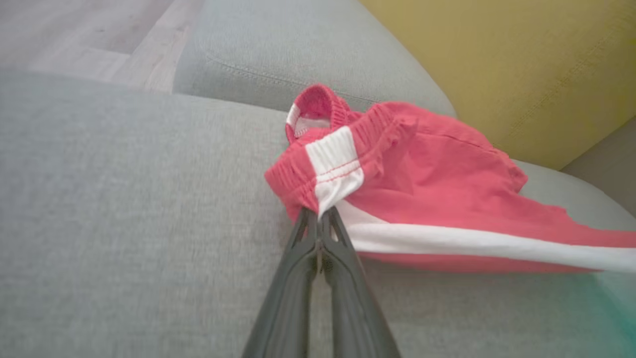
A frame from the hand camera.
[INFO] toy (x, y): Toy not found.
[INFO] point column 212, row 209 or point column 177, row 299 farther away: Point column 212, row 209.
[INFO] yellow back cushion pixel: column 521, row 59
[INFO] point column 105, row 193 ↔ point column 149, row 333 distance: 8.0 centimeters.
